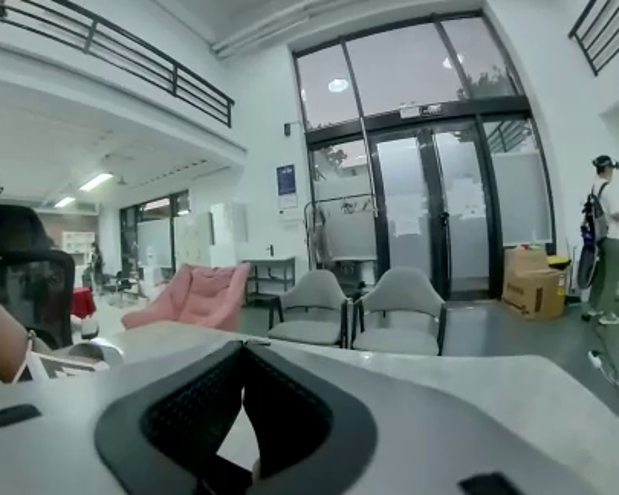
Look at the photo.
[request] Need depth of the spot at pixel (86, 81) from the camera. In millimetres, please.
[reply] roughly 1106 mm
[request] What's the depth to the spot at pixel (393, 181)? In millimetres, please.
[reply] roughly 3156 mm
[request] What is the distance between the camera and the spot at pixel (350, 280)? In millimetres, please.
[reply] roughly 3428 mm
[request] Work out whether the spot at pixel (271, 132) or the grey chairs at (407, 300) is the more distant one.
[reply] the spot at pixel (271, 132)
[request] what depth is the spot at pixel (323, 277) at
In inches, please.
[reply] roughly 67.9 in
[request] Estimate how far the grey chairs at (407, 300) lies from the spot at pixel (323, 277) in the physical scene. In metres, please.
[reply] roughly 0.587 m
